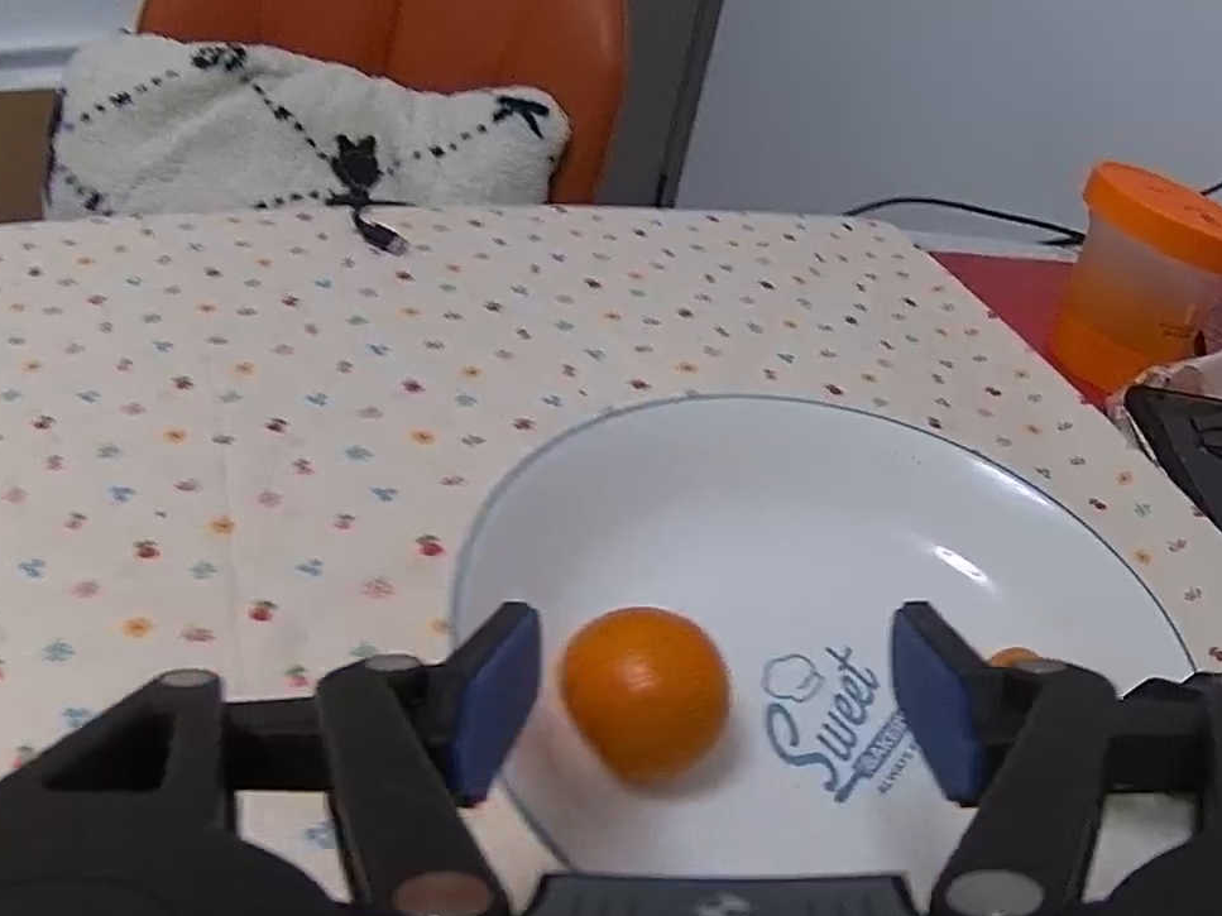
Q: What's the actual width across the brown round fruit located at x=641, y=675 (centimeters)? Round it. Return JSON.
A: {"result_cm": 4}
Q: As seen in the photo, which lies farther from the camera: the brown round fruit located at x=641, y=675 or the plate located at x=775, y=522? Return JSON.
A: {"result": "plate"}
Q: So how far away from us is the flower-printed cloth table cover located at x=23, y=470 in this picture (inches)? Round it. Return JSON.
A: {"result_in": 10}
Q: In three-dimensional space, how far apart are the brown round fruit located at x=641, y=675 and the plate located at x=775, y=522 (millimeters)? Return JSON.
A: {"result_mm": 108}
